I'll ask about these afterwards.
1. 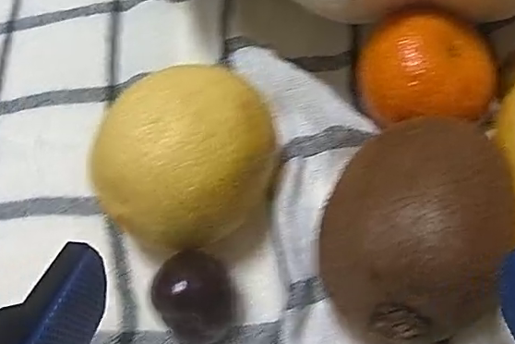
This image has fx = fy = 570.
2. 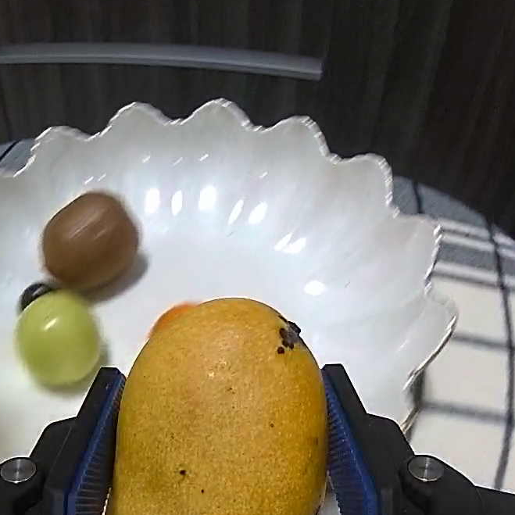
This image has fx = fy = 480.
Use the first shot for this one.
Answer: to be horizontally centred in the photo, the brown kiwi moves left.
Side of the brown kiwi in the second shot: left.
